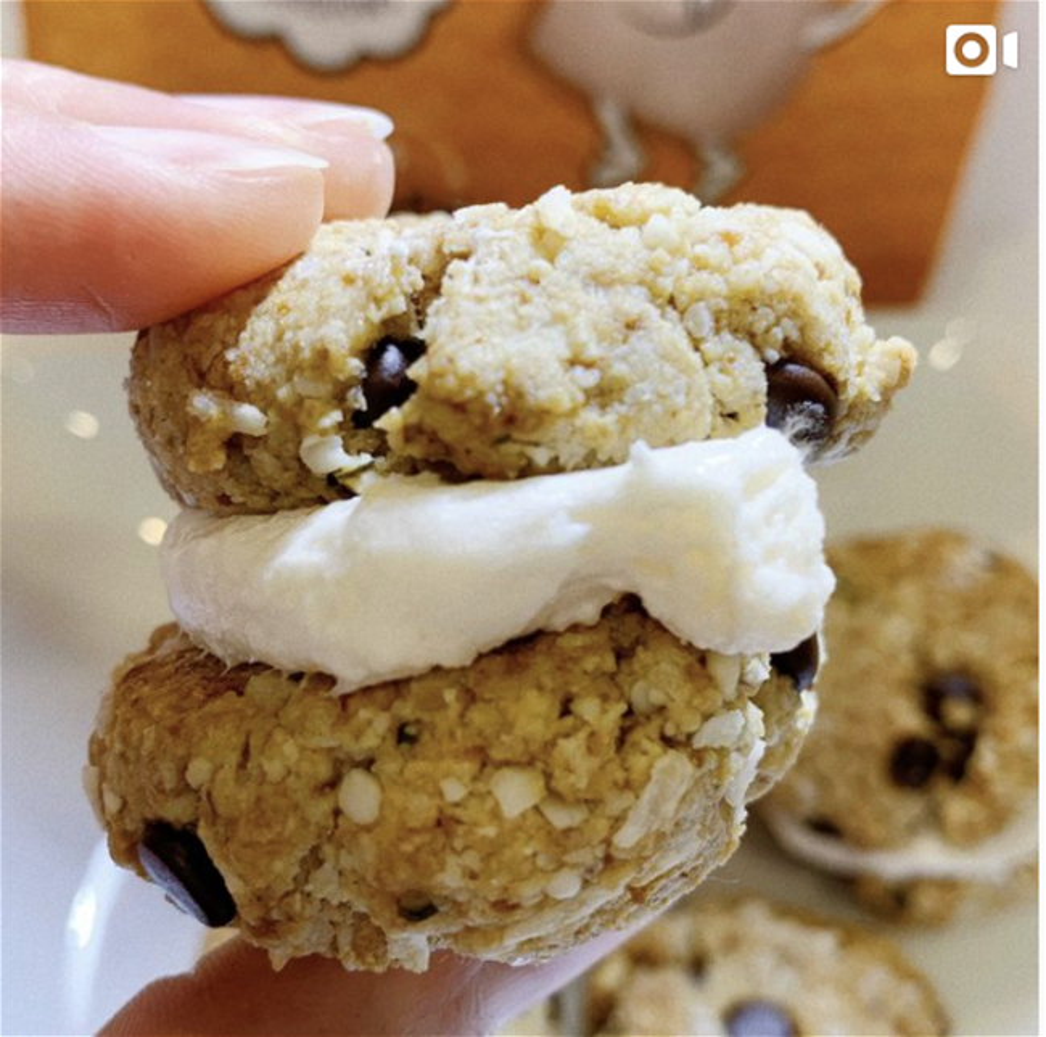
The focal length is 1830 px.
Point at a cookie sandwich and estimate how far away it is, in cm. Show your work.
Location: (488, 572)
Endpoints: (205, 920), (778, 211)
Size in pixels = √((778 - 205)² + (920 - 211)²) = 912 px
Real size ≈ 6.2 cm
Depth = focal length · real size / size in pixels = 1830 · 6.2 / 912 = 12.4 cm
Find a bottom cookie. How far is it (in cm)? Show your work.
Location: (443, 793)
Endpoints: (102, 812), (797, 747)
Size in pixels = √((797 - 102)² + (812 - 747)²) = 698 px
Real size ≈ 4.7 cm
Depth = focal length · real size / size in pixels = 1830 · 4.7 / 698 = 12.3 cm
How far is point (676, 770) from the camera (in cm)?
12.2
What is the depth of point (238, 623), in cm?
13.0
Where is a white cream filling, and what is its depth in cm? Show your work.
Location: (510, 564)
Endpoints: (172, 598), (819, 530)
Size in pixels = √((819 - 172)² + (598 - 530)²) = 651 px
Real size ≈ 4.3 cm
Depth = focal length · real size / size in pixels = 1830 · 4.3 / 651 = 12.1 cm
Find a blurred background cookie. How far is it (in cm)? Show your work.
Location: (922, 728)
Endpoints: (906, 918), (935, 532)
Size in pixels = √((935 - 906)² + (918 - 532)²) = 387 px
Real size ≈ 4.9 cm
Depth = focal length · real size / size in pixels = 1830 · 4.9 / 387 = 23.2 cm
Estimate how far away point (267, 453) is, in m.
0.128
